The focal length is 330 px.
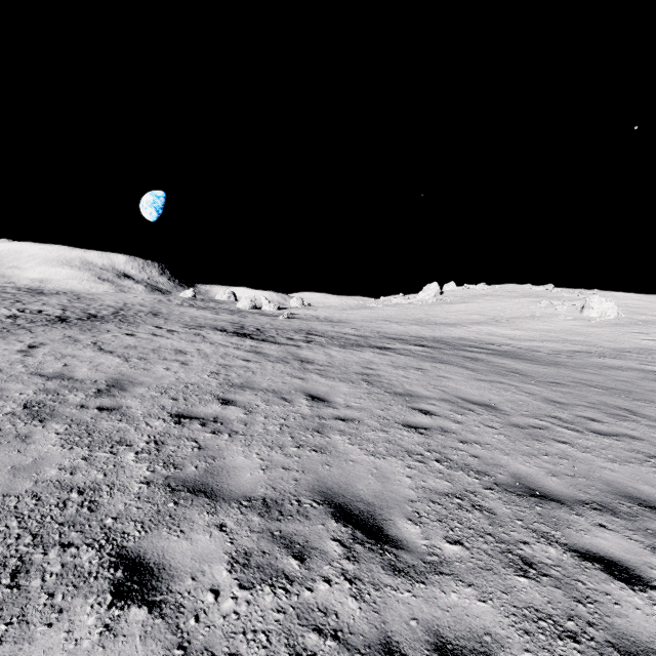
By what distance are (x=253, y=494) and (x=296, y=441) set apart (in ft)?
4.83

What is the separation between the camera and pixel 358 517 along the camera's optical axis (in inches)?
133

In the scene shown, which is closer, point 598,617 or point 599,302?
point 598,617

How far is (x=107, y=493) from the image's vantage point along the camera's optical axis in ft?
11.0

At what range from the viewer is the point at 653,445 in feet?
21.0

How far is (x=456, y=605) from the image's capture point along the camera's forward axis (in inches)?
97.8

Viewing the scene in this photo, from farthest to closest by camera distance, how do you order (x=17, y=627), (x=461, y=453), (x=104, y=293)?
(x=104, y=293) → (x=461, y=453) → (x=17, y=627)

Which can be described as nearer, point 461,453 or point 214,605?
point 214,605

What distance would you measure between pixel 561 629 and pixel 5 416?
22.9 feet

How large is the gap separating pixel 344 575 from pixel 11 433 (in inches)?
187

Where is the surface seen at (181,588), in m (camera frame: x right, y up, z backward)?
(-1.06, -1.89, -2.38)

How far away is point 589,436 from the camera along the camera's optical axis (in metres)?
6.56

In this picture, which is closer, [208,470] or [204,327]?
[208,470]

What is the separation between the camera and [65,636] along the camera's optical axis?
198cm

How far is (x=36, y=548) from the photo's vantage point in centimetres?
259

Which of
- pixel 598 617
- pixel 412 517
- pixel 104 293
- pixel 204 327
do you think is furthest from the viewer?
pixel 104 293

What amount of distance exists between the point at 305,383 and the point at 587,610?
6.43 meters

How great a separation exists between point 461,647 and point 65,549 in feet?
9.93

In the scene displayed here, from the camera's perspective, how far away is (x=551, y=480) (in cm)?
461

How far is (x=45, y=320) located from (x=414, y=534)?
63.0 feet

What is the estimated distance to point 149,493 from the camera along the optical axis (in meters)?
3.42

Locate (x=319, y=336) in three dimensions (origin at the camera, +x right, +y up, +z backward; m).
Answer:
(-0.52, -0.52, -19.58)

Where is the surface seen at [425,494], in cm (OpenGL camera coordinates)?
(117, -200, -393)
